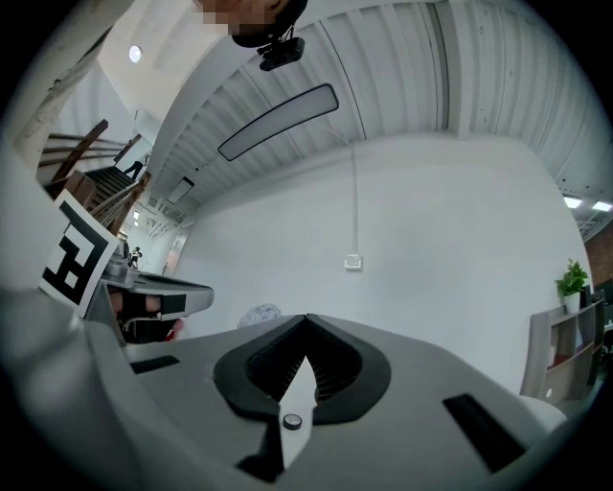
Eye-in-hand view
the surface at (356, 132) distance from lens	116.3 centimeters
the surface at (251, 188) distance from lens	177.6 centimeters
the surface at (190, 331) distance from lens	122.0 centimeters
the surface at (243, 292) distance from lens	107.2 centimeters
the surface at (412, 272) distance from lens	61.7 centimeters
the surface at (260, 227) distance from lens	131.3 centimeters
